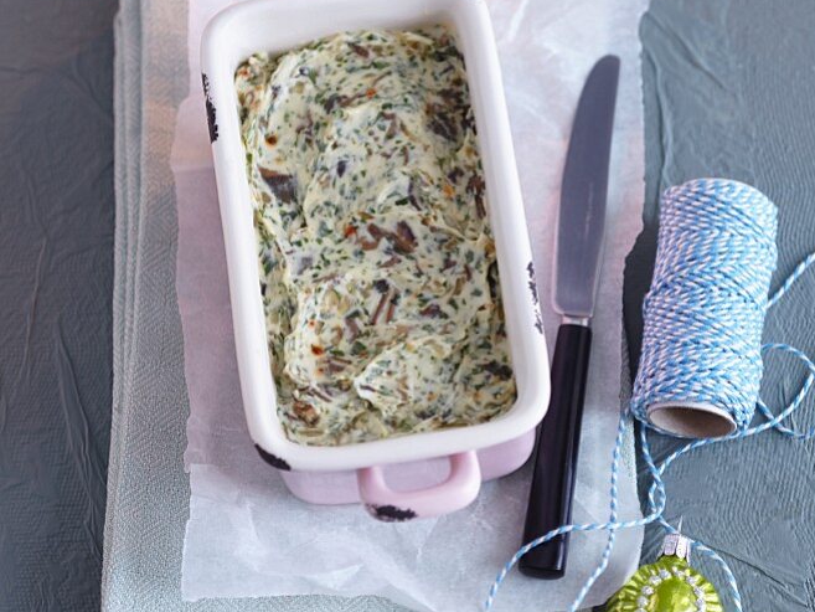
Query: How far does the butter knife lie from the point of view of this shot? Round it.
Result: approximately 81 cm
Query: depth of the gray linen napkin
Round it.
Result: approximately 80 cm
Query: Distance of point (87, 274) from the lens? Round it.
Result: approximately 83 cm
Query: Is the white parchment paper out past 100 cm from the camera?
Result: no
Query: Please compute the straight-line distance between the gray linen napkin seen at (159, 474) and the butter knife seen at (572, 314). Round it.
Result: approximately 16 cm
Query: Along the viewing direction, how far away is the mushroom herb butter? Round it.
Result: approximately 77 cm
Query: Is the separation between point (706, 94) and the camera under 40 cm?
Result: no
Query: How far are the mushroom herb butter seen at (375, 235) and the white parchment paper seen at (548, 62) from each other? Round it.
Result: approximately 12 cm
